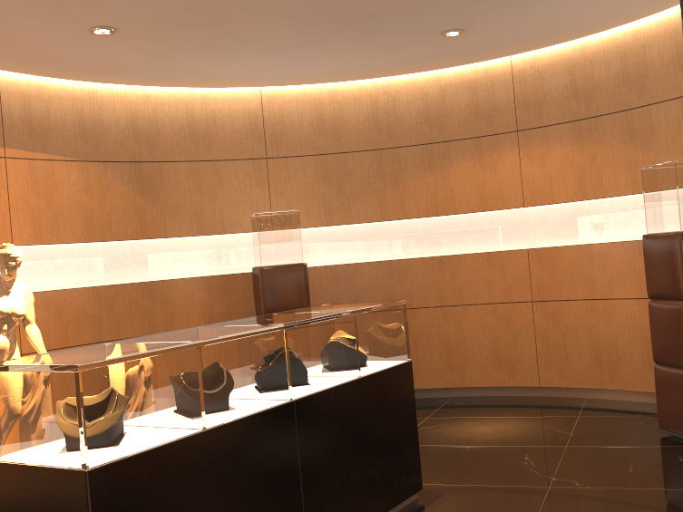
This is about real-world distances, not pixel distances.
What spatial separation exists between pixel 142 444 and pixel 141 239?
485 cm

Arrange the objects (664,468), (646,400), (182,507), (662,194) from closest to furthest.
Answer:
(182,507) → (664,468) → (662,194) → (646,400)

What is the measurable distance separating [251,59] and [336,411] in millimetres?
3854

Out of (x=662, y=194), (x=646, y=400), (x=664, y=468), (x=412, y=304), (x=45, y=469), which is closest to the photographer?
(x=45, y=469)

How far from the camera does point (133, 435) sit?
10.0ft

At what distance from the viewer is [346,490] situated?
4.24 m

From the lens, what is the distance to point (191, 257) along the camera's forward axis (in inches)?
314

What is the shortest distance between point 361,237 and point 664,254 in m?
3.34

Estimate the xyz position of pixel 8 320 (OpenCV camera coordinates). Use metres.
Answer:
(-2.46, 0.48, 6.00)

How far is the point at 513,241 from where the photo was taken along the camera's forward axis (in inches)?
309

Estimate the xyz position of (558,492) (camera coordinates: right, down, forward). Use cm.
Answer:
(130, 142, 483)

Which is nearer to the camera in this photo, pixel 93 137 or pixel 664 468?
pixel 664 468

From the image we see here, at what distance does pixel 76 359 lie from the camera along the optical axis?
3.07 m

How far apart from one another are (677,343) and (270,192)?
4229 mm

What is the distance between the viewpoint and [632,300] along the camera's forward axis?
7.10 m

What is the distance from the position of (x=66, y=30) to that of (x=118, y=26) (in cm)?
37

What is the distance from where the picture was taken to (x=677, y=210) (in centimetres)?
562

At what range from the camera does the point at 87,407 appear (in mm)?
2882

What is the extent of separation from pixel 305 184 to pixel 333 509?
4.66 metres

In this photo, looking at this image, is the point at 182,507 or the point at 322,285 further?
the point at 322,285

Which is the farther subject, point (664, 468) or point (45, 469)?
point (664, 468)

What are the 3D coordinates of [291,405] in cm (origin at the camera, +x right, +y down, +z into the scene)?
(-24, 72, 389)

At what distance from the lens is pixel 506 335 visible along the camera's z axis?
312 inches
